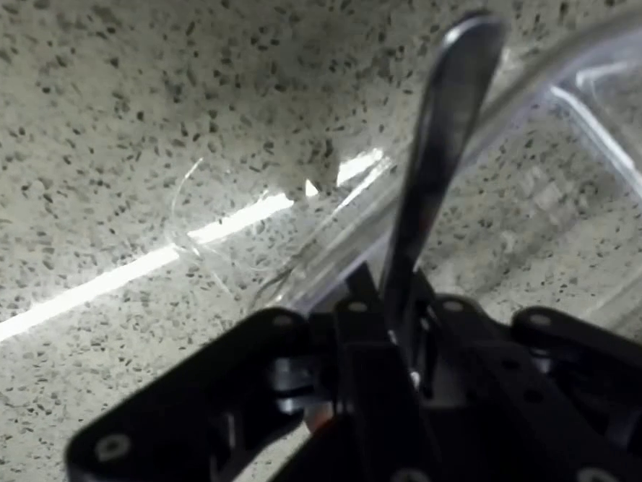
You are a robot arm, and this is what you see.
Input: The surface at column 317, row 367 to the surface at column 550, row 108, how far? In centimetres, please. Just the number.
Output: 14.2
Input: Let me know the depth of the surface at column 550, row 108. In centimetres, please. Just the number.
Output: 20.2
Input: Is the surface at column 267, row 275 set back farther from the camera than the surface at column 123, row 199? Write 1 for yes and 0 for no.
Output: 1
